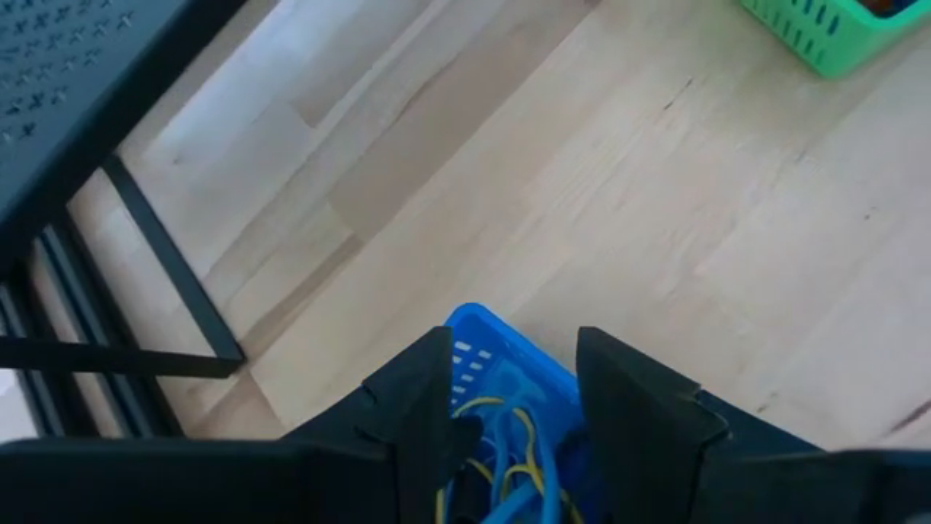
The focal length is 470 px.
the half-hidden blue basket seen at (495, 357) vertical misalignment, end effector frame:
down 0.067 metres
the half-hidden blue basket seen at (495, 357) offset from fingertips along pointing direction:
0.108 metres
